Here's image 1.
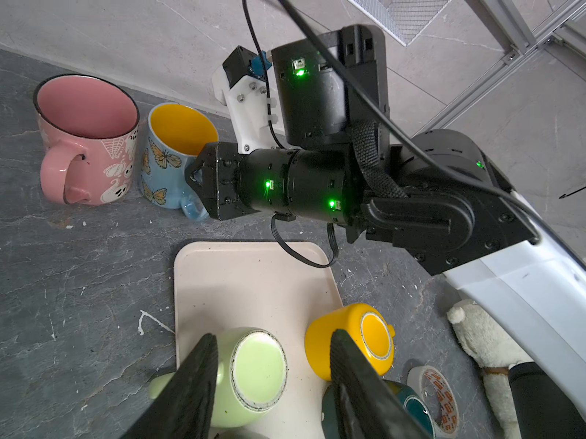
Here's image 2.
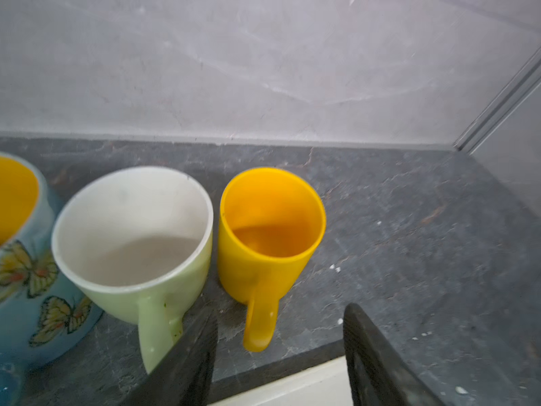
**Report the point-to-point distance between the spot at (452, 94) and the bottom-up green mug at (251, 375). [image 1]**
853 mm

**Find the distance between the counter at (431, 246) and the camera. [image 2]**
315 mm

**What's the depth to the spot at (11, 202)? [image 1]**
251 mm

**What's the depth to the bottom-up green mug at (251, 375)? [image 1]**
213 mm

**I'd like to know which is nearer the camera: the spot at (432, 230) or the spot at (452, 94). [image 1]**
the spot at (432, 230)

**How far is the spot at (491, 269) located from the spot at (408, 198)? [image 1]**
71 mm

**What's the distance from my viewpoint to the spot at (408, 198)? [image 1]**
144 mm

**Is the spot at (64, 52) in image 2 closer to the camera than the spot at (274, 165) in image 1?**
no

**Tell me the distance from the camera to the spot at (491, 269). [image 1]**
162 mm

